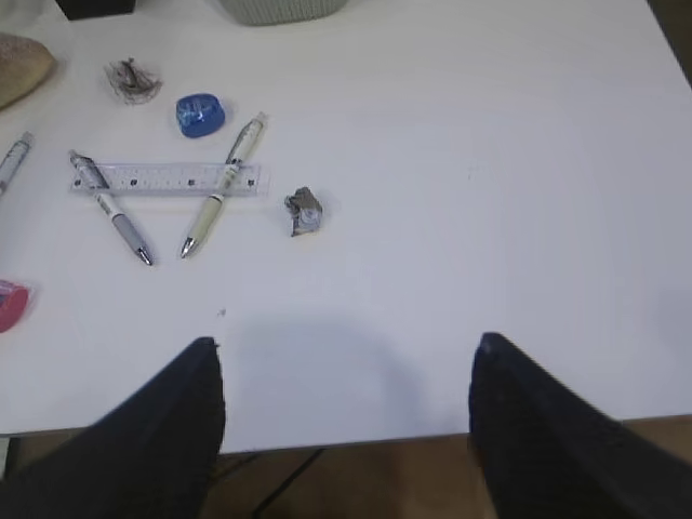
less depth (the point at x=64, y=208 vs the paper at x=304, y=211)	The paper at x=304, y=211.
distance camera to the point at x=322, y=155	447 millimeters.
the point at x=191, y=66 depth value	515 millimeters.
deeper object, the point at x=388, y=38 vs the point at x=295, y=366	The point at x=388, y=38.
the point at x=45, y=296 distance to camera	414 millimeters.
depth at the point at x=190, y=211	435 millimeters.
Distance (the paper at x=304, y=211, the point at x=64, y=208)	216 millimeters.
